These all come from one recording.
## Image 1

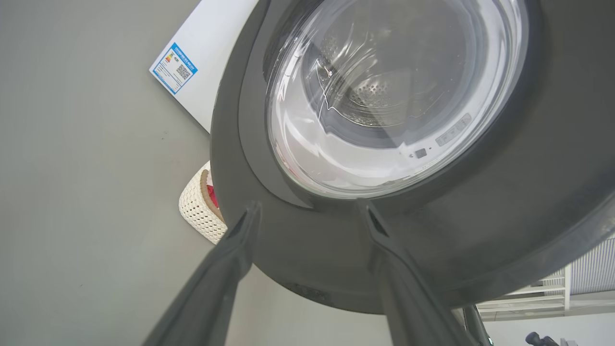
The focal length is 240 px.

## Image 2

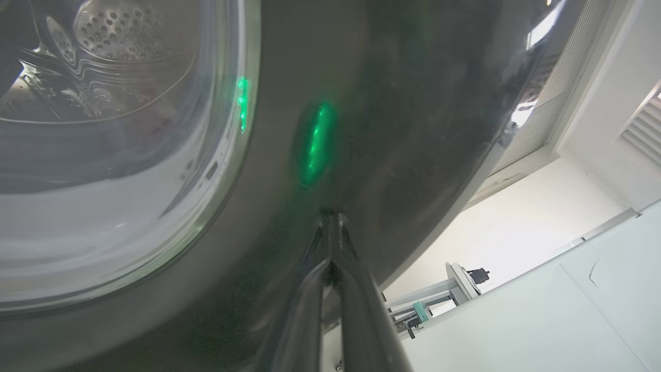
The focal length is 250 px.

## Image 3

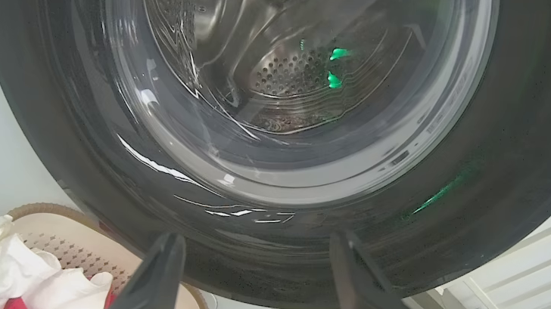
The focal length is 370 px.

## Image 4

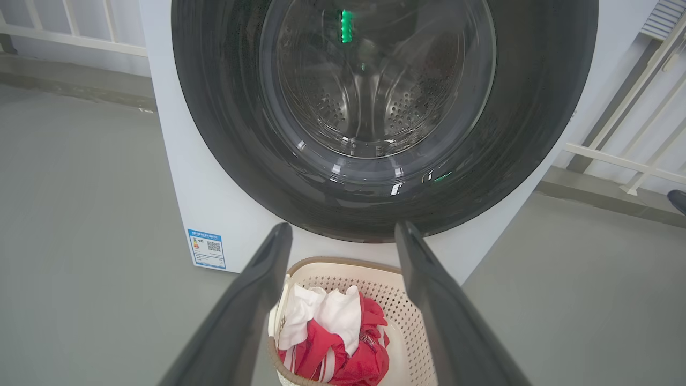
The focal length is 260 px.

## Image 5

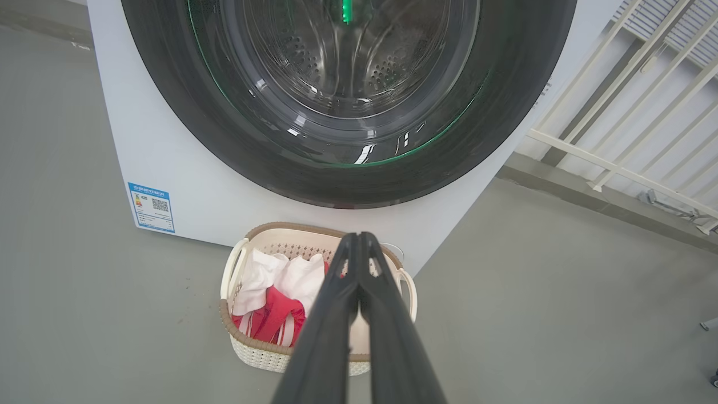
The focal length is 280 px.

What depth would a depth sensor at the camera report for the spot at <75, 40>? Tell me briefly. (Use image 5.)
Looks like 94.0 centimetres.
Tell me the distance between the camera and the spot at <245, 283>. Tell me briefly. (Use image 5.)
Roughly 45.6 centimetres from the viewpoint.
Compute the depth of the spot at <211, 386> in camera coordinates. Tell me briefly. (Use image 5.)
43.4 centimetres from the camera.
